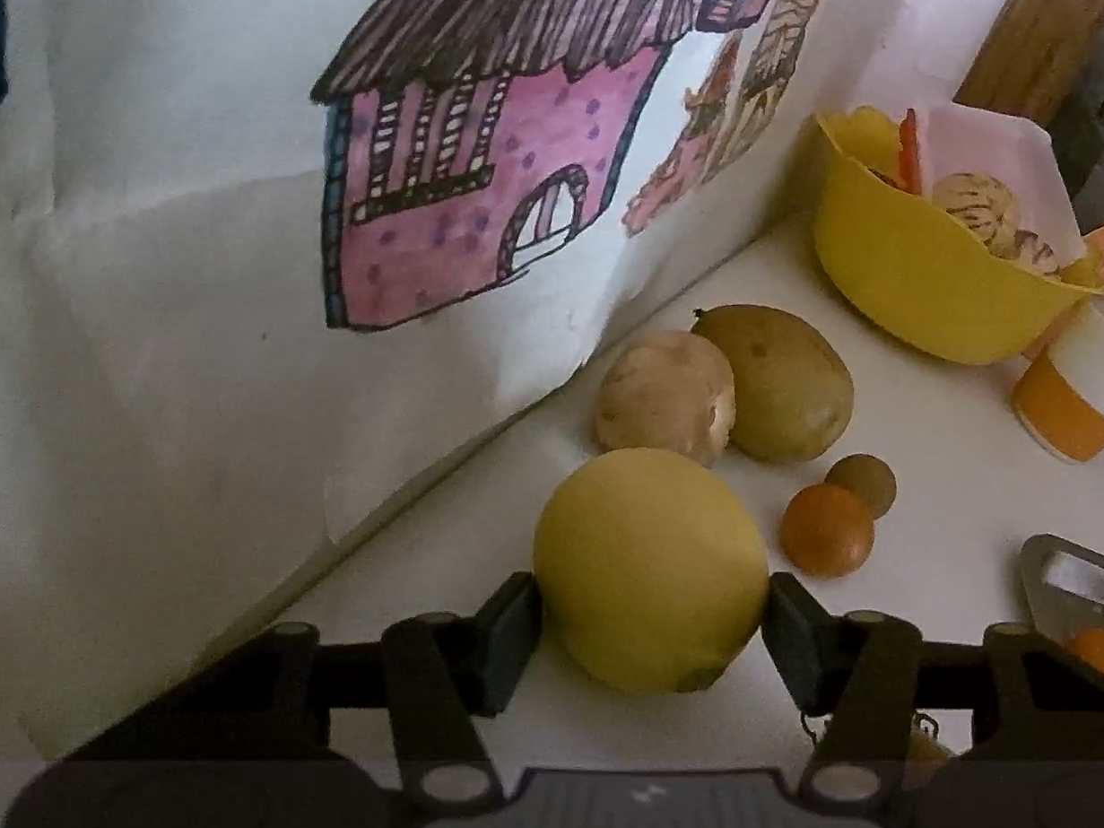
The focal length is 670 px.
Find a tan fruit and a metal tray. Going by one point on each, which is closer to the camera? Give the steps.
Tan fruit: pixel (791, 379), depth ~ 22.7 cm
Metal tray: pixel (1075, 589), depth ~ 27.6 cm
Compare the depths: 22.7 < 27.6
Answer: tan fruit
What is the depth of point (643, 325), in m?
0.292
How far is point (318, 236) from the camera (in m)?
0.081
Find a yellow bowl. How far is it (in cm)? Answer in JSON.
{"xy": [901, 257], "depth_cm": 33.6}
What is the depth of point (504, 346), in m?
0.143
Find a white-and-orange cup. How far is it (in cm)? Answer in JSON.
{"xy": [1085, 387], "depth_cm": 35.4}
